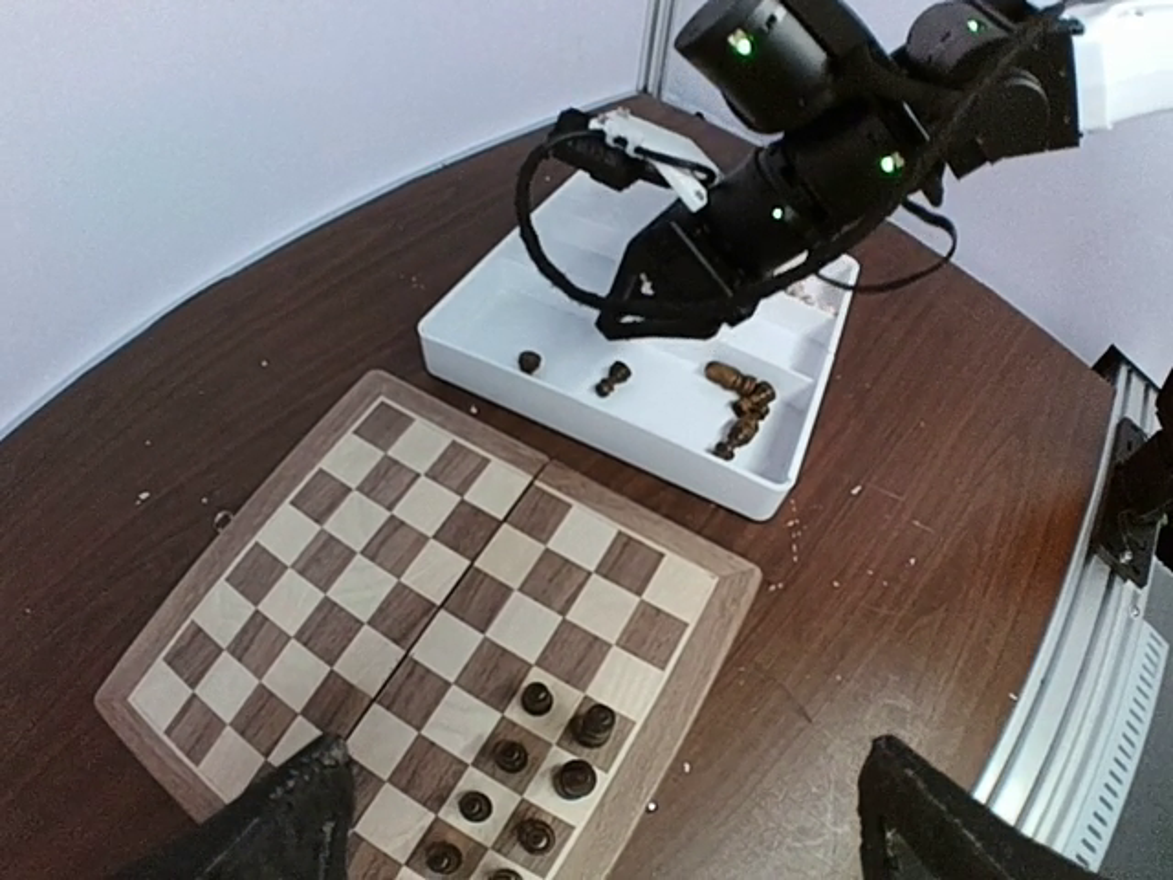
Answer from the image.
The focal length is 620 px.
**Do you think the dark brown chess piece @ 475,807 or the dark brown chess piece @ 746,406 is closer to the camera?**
The dark brown chess piece @ 475,807

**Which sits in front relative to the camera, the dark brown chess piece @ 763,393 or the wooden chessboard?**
The wooden chessboard

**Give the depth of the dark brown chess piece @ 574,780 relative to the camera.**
Roughly 0.266 m

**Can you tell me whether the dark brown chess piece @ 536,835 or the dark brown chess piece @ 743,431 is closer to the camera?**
The dark brown chess piece @ 536,835

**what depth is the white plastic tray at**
Roughly 0.456 m

